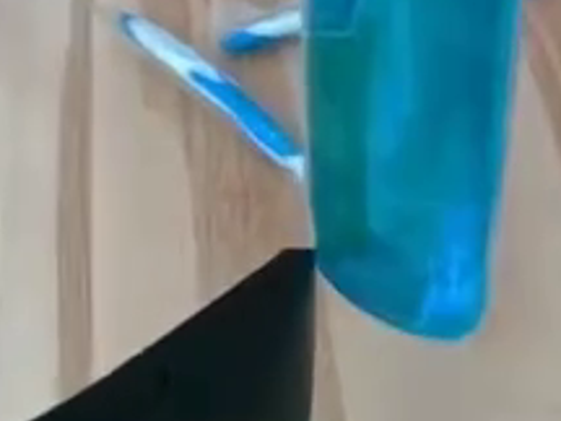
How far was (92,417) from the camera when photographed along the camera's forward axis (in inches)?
2.63

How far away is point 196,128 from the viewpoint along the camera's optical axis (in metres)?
0.334

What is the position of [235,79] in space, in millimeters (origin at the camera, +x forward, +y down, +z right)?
(336, -52, -17)

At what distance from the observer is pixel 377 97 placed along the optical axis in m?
0.091

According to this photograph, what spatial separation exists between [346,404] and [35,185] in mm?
168

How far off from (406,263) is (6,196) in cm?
29.2

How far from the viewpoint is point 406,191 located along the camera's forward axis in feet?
0.315

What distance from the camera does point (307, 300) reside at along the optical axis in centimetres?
9.5

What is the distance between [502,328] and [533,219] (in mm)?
36

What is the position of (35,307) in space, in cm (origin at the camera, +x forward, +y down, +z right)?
(33.3, 3.6, -9.1)

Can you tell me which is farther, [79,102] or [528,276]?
[79,102]

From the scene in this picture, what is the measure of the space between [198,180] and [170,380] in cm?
25.4

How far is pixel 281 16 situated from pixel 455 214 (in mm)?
246

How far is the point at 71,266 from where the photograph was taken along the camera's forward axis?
334 millimetres

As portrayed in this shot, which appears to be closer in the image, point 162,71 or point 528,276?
point 528,276

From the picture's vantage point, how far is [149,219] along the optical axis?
0.327 m

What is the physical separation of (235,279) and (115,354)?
0.050m

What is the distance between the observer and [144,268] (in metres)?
0.319

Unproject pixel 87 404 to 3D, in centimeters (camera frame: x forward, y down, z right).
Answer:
(6.9, 1.5, -1.5)

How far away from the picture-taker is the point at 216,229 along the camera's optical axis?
311 mm
